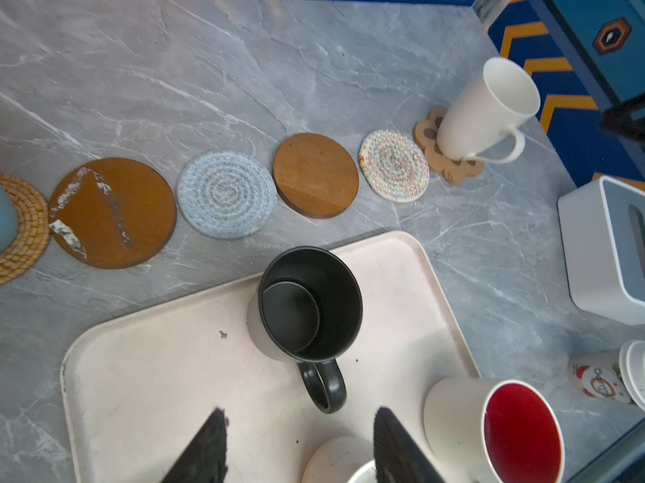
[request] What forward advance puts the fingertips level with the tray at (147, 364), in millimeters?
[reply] about 135 millimeters
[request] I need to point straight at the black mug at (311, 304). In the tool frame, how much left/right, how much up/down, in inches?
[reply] 0.5 inches to the right; 3.7 inches down
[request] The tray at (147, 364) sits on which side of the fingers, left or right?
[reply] left
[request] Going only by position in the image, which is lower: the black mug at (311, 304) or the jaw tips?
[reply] the jaw tips
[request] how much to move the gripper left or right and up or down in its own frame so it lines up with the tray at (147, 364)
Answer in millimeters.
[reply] 135 millimeters to the left; 110 millimeters down
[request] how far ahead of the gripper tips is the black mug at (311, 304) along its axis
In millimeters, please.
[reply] about 196 millimeters
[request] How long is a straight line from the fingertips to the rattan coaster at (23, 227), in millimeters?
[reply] about 317 millimeters
